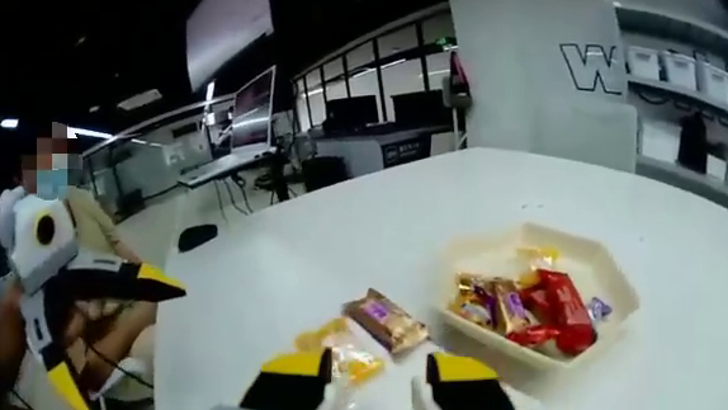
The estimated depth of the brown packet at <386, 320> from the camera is 217 millimetres.
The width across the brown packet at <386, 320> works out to 36 millimetres.
